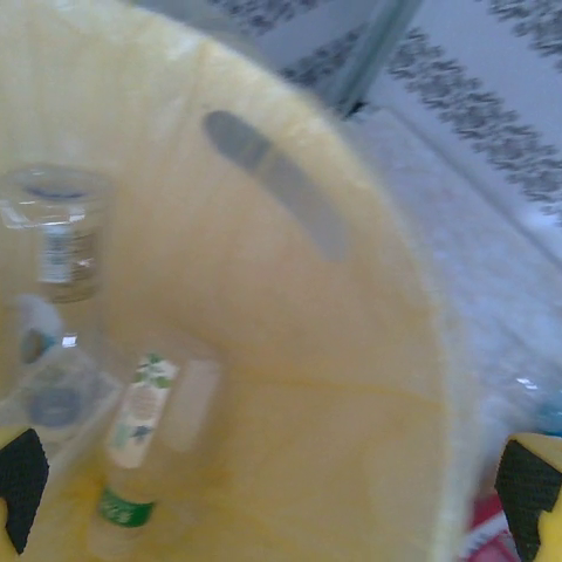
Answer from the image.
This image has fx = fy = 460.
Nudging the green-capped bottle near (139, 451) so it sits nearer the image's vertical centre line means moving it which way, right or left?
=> Right
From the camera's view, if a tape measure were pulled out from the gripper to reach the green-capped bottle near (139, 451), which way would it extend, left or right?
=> Left
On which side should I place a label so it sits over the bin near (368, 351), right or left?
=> Right
